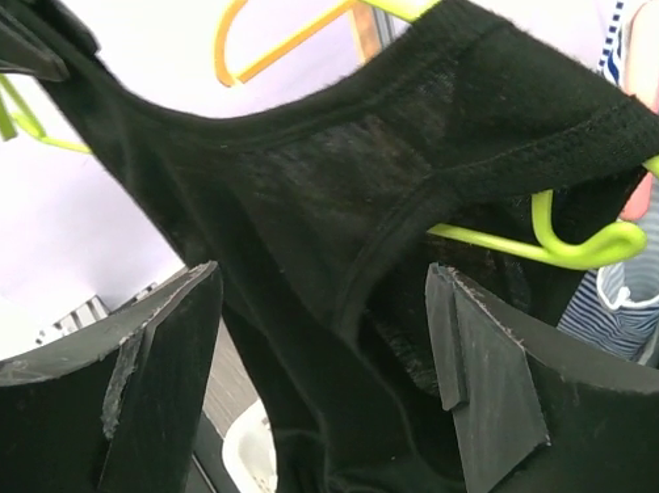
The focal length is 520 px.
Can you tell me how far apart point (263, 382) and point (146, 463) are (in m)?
0.328

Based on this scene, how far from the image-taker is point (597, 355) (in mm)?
85

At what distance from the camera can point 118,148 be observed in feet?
0.880

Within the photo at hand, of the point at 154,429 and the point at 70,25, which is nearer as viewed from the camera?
the point at 154,429

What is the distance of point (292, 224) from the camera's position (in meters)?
0.216

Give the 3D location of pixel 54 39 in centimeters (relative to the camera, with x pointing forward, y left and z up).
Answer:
(23.1, 12.7, 9.5)

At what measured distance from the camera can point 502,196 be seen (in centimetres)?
15.2

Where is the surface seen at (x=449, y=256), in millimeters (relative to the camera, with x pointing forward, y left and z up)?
(202, -47, -4)

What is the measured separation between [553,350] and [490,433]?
0.025 m

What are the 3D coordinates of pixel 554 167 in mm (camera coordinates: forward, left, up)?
(134, -60, 21)

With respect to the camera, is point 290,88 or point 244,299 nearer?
point 244,299

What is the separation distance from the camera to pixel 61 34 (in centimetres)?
23.6

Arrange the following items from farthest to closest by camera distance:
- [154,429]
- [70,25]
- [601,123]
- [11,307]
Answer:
[11,307] > [70,25] > [601,123] > [154,429]

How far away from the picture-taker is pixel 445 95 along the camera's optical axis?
0.459 ft

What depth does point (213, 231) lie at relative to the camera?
25.9 centimetres

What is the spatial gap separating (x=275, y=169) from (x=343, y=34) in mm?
852

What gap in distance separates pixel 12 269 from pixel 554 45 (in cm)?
89.3

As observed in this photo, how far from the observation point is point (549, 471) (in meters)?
0.073

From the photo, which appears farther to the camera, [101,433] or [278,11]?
[278,11]

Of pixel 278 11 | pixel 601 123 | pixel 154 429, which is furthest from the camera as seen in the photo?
pixel 278 11

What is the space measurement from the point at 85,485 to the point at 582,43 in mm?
817

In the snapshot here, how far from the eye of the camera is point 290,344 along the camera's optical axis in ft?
1.052

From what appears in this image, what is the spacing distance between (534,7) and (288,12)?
0.403m
